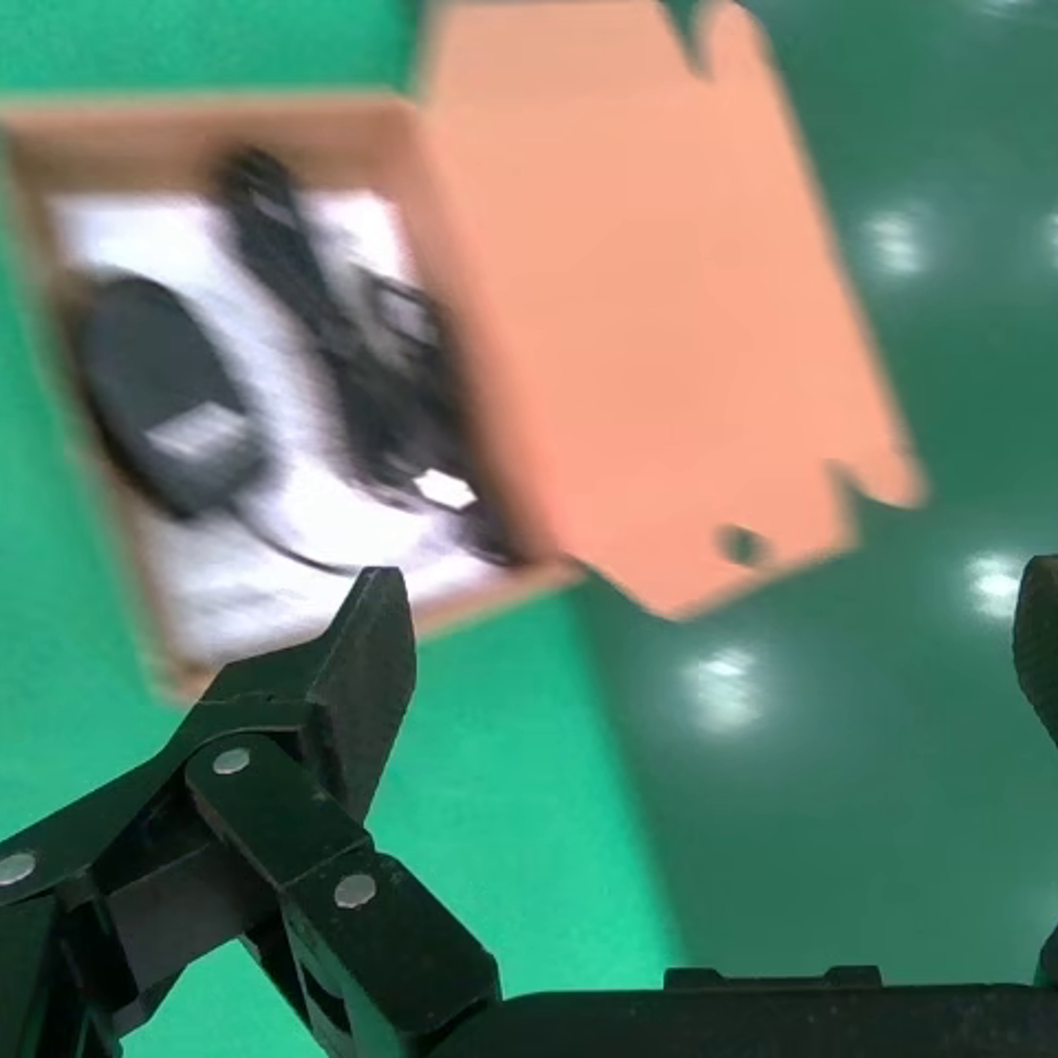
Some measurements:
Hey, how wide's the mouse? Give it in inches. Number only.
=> 2.2
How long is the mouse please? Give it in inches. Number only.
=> 4.1
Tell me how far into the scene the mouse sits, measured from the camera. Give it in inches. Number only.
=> 15.8
